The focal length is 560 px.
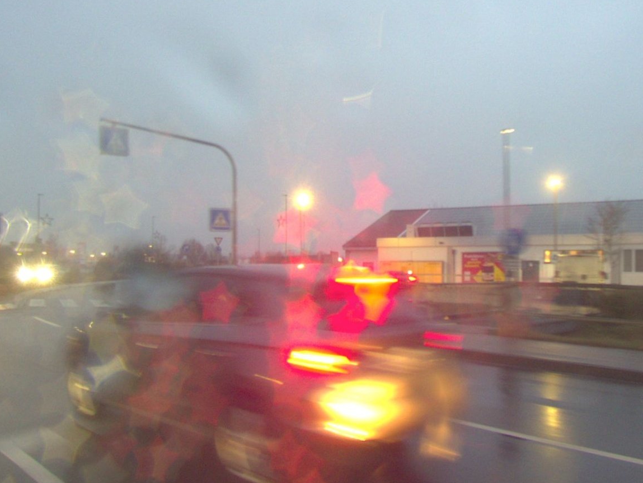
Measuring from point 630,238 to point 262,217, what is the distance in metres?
30.2

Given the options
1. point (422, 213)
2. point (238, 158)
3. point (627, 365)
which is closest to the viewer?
point (627, 365)

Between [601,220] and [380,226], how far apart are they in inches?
1344

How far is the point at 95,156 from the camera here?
59.0 feet

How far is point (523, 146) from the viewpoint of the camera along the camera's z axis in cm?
1159

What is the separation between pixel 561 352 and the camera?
33.3 ft

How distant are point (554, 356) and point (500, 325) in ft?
4.18

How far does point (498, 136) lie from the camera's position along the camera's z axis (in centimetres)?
1183

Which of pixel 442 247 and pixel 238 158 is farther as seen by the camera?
pixel 442 247

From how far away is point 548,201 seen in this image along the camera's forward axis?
37.5 ft

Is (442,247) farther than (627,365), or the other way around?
(442,247)

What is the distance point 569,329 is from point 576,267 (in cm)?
995

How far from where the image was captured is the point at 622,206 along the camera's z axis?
28.9 m

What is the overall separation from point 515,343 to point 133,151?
43.2ft

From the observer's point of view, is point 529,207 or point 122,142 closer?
point 529,207

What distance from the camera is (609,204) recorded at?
2867cm

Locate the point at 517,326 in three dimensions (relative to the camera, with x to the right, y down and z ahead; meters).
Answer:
(4.13, 1.72, 11.53)

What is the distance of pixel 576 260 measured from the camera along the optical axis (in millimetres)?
24743

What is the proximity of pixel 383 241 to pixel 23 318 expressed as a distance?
1620 inches

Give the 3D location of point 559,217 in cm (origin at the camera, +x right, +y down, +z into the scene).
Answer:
(492, -49, 1137)

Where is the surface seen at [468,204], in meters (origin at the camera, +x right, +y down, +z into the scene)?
(3.21, -0.78, 12.13)

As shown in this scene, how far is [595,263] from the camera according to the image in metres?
24.4

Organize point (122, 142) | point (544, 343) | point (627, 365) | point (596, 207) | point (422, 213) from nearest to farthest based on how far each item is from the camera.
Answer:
point (627, 365) → point (544, 343) → point (122, 142) → point (596, 207) → point (422, 213)
